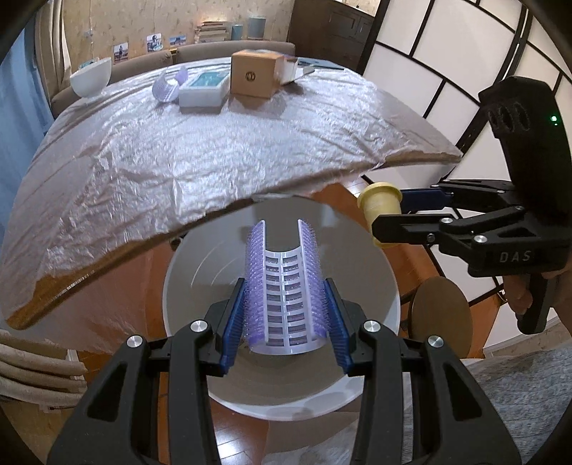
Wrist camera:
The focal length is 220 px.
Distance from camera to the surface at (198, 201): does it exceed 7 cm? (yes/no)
yes
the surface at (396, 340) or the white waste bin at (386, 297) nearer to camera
the surface at (396, 340)
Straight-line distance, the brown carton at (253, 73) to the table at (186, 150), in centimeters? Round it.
14 cm
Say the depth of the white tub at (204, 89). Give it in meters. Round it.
0.19 m
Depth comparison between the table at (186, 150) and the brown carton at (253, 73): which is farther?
the brown carton
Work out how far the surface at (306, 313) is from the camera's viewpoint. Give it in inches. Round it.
3 in
